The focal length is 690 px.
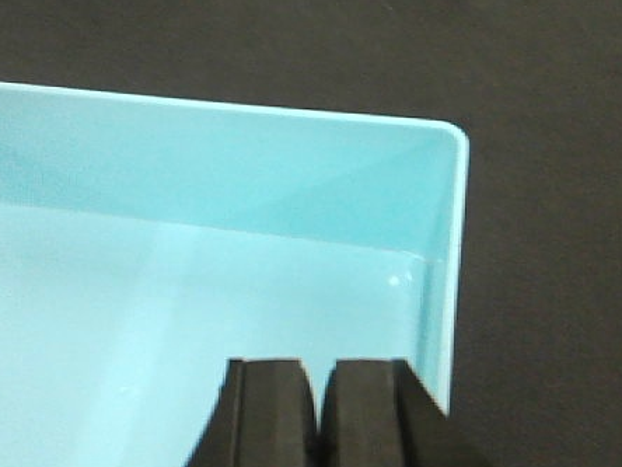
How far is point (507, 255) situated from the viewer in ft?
1.31

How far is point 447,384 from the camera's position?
0.26m

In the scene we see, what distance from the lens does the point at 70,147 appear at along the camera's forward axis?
14.96 inches

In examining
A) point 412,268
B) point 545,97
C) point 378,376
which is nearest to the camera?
point 378,376

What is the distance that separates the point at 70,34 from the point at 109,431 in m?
0.32

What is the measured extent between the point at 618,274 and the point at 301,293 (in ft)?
0.58

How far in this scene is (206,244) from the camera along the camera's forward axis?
0.41 m

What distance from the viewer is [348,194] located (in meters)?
0.37

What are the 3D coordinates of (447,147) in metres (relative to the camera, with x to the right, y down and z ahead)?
(0.064, -0.040, 0.325)

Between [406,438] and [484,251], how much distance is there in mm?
319

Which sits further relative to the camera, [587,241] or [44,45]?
[44,45]

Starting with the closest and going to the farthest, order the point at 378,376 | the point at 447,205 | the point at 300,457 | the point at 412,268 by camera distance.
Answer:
the point at 300,457, the point at 378,376, the point at 447,205, the point at 412,268

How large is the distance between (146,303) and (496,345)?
19.2 centimetres

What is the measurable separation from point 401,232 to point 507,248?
0.225ft

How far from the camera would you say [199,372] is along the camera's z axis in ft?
1.20

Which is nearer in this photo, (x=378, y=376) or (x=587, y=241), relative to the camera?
(x=378, y=376)

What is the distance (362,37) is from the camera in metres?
0.51

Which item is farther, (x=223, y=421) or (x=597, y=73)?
(x=597, y=73)

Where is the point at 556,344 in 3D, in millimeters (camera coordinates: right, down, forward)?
(129, 58, 366)

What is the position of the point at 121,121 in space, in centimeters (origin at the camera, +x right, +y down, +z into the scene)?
(-9.7, -5.8, 35.5)

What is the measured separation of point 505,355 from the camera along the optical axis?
1.199 ft

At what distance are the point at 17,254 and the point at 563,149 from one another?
0.34m

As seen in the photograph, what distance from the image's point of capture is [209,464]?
8.6 centimetres
